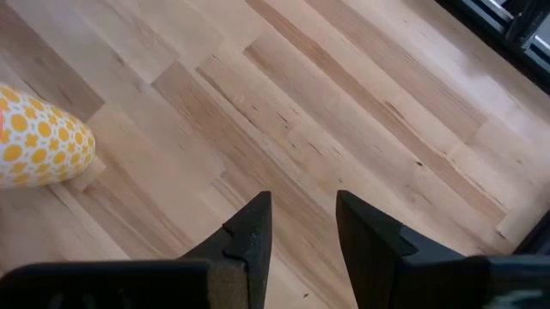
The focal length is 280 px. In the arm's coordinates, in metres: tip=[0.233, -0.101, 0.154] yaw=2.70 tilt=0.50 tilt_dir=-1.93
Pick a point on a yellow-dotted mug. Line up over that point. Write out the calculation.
Yellow-dotted mug: at (46, 140)
Going straight down, the gripper lands at: (298, 198)
Gap right in the picture ≈ -0.198 m
Gap up in the picture ≈ 0.044 m
Picture right, in the arm's axes = (cos(yaw), sin(yaw)) = (cos(2.70), sin(2.70)) = (-0.904, 0.427)
Picture up, in the arm's axes = (-sin(yaw), cos(yaw)) = (-0.427, -0.904)
Move = gap right * picture right + gap up * picture up = -0.198 * (-0.904, 0.427) + 0.044 * (-0.427, -0.904) = (0.160, -0.124) m
Goal = tip + move = (0.233, -0.101) + (0.160, -0.124) = (0.393, -0.225) m
Length of the move = sqrt(0.160^2 + (-0.124)^2) = 0.202 m
Already lined up (within 0.02 m)? 0.202 >= 0.02, so no
